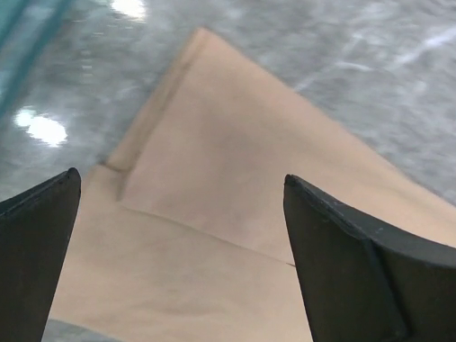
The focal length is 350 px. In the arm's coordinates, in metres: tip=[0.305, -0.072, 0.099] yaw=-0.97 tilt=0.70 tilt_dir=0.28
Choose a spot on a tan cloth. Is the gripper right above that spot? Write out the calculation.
Tan cloth: at (176, 267)
Spot straight below the gripper: (153, 136)
Gap right in the picture ≈ 0.015 m
Gap up in the picture ≈ -0.101 m
Picture right, in the arm's axes = (cos(yaw), sin(yaw)) = (cos(-0.97), sin(-0.97)) = (0.565, -0.825)
Picture up, in the arm's axes = (-sin(yaw), cos(yaw)) = (0.825, 0.565)
Move = gap right × picture right + gap up × picture up = 0.015 × (0.565, -0.825) + (-0.101) × (0.825, 0.565) = (-0.075, -0.069) m
Target = tip + move = (0.305, -0.072) + (-0.075, -0.069) = (0.230, -0.141) m
Distance to move = √((-0.075)² + (-0.069)²) = 0.102 m
Lined up (within 0.02 m)? 0.102 ≥ 0.02, so no
